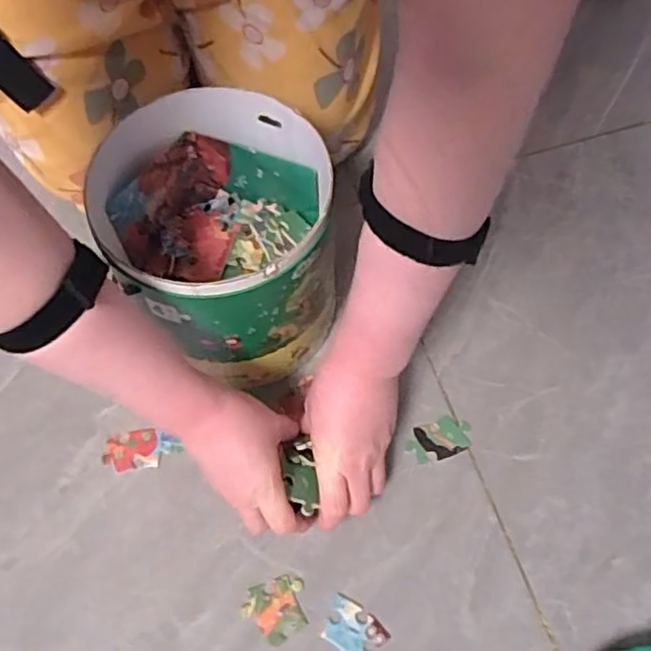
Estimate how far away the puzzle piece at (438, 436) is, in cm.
56.7
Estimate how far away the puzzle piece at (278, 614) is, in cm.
50.5
